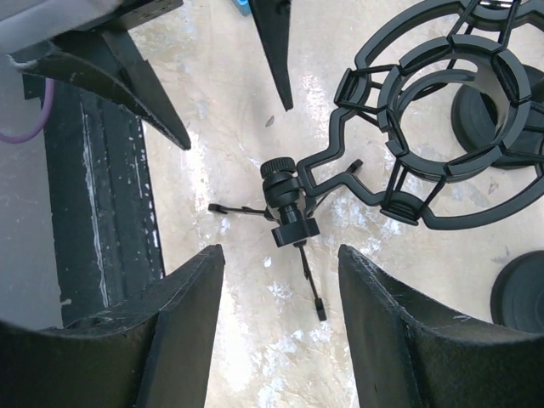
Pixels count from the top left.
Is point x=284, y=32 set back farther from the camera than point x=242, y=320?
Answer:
No
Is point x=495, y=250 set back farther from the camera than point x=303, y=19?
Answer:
No
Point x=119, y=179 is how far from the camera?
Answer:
Approximately 40.6 centimetres
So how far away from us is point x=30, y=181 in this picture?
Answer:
Approximately 41.3 centimetres
